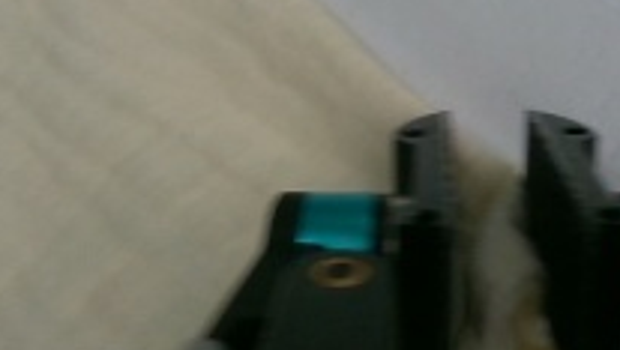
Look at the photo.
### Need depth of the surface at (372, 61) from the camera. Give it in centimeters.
11.5 cm

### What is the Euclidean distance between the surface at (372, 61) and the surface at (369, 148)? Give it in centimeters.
2.1 cm

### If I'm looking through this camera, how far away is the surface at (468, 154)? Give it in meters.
0.098 m

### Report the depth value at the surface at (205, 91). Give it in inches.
5.2 in

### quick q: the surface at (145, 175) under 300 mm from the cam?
Yes

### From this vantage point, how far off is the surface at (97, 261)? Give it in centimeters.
12.3 cm

